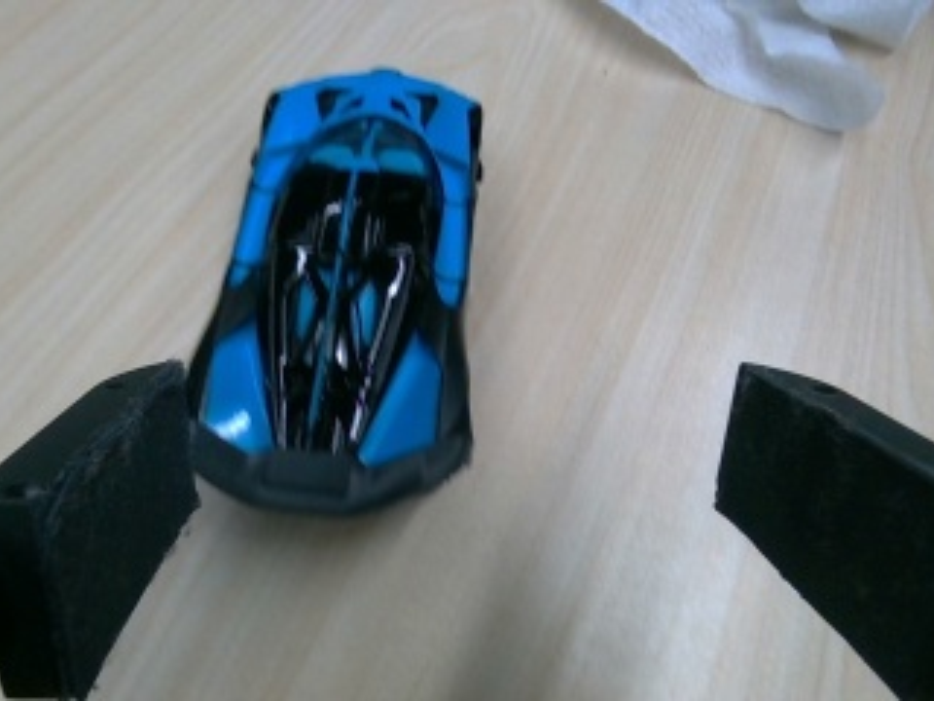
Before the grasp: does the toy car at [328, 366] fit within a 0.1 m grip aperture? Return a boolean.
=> True
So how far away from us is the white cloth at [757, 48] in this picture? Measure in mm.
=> 232
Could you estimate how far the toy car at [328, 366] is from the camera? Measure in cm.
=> 14.5
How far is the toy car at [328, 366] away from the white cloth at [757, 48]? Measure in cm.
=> 20.7
